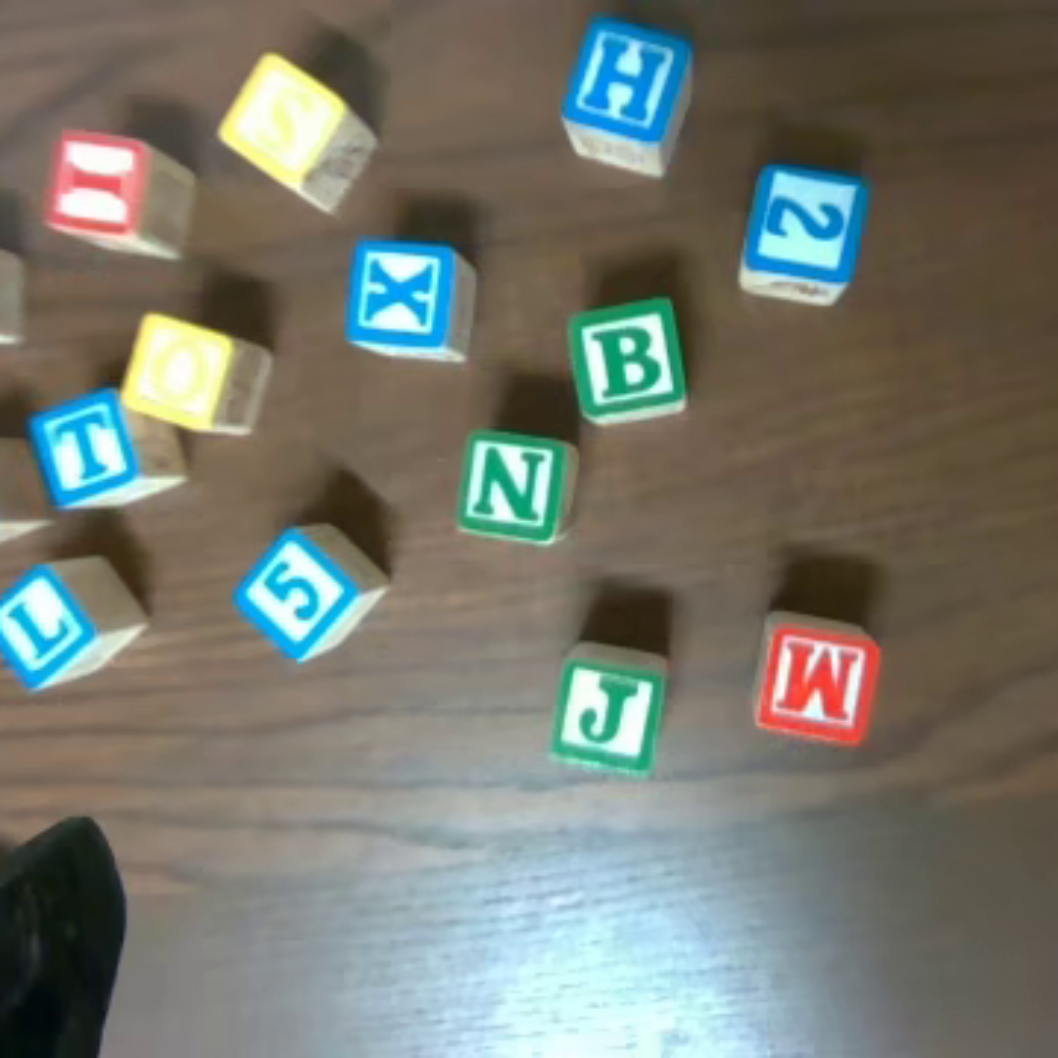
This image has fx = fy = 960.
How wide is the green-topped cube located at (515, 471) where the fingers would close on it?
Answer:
Looks like 3.2 centimetres.
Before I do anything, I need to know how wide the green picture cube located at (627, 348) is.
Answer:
Maybe 3.1 centimetres.
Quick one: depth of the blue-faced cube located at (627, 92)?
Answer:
26.7 centimetres.
